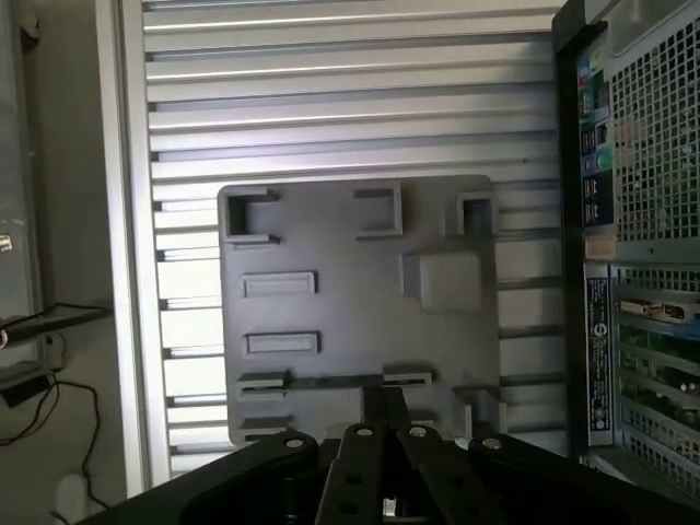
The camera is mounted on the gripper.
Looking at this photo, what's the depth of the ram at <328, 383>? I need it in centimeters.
Approximately 33.8cm.
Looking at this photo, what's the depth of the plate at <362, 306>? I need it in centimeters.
33.8cm, roughly.
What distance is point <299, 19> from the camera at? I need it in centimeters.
The depth is 34.7cm.
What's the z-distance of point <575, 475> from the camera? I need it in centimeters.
Close to 8.7cm.
